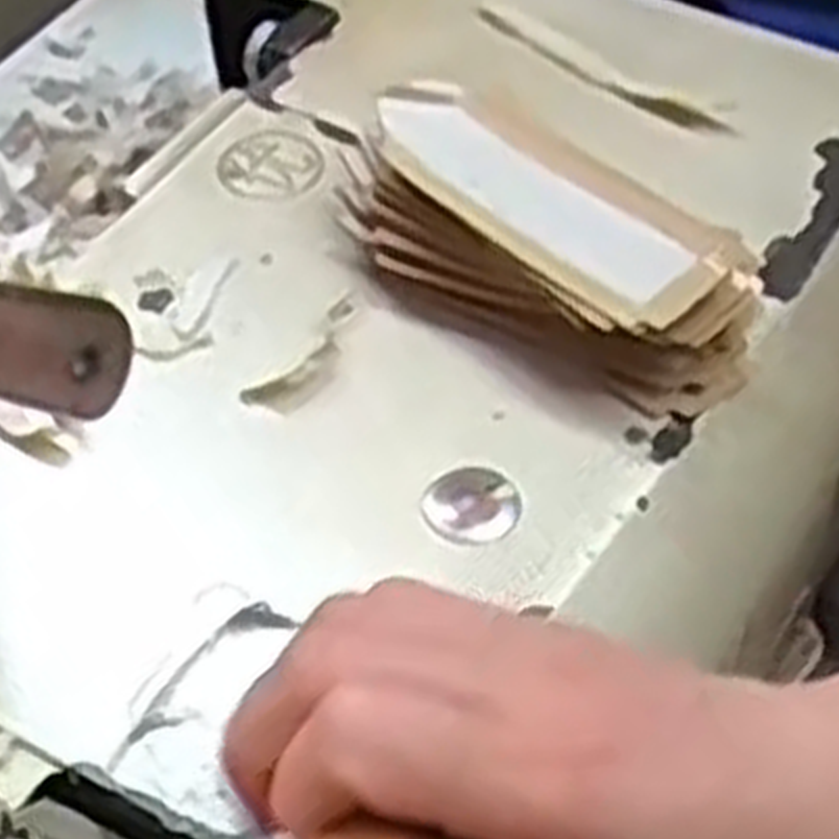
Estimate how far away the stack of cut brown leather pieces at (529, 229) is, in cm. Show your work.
Endpoints: (368, 143), (744, 371)
Physical size ≈ 11.8 cm
Size in pixels = √((744 - 368)² + (371 - 143)²) = 440 px
Focal length ≈ 1650 px
Depth = focal length · physical size / size in pixels = 1650 · 11.8 / 440 = 44.2 cm
